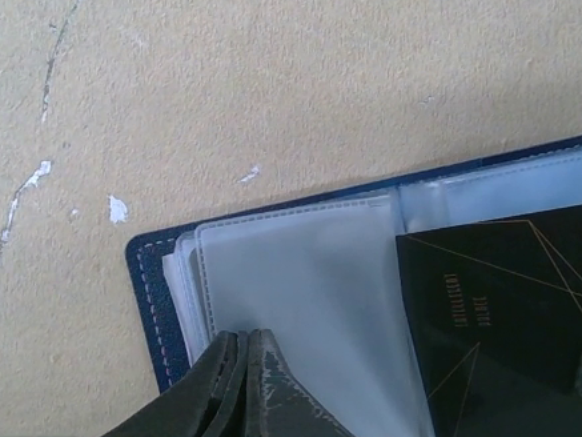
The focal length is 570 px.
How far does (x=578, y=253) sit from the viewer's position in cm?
12.9

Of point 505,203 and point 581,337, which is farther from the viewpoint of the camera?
point 505,203

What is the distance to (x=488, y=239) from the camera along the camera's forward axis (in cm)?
14.1

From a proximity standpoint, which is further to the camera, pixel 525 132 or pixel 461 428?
pixel 525 132

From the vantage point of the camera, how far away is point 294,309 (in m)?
0.156

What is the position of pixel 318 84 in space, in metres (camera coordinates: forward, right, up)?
(0.160, 0.008, 0.037)

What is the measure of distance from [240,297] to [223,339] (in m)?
0.024

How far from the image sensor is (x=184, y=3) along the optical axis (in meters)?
0.152

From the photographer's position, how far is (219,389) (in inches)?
3.82

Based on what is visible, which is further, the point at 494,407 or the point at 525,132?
the point at 525,132

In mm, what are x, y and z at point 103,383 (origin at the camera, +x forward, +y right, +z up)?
(153, -51, -45)

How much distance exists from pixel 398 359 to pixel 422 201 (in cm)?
4.5

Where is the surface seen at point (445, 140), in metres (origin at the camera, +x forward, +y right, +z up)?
(0.167, 0.044, 0.022)

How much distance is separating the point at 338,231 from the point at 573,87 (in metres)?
0.084

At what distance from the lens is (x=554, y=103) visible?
0.173 meters

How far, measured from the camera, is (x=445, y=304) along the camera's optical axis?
0.492 ft

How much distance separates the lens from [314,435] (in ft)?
0.253

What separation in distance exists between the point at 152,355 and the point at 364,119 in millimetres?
88

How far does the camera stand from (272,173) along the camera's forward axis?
0.520 feet

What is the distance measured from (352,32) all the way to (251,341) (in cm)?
8.9
